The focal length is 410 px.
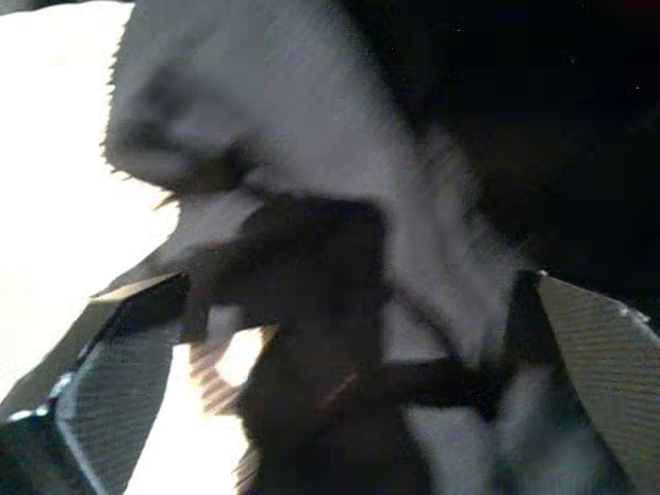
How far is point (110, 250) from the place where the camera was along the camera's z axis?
0.16 meters

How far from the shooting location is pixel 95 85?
0.14 m

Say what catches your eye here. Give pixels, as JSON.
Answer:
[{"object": "black cloth", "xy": [299, 113]}]

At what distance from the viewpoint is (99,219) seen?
0.518 feet
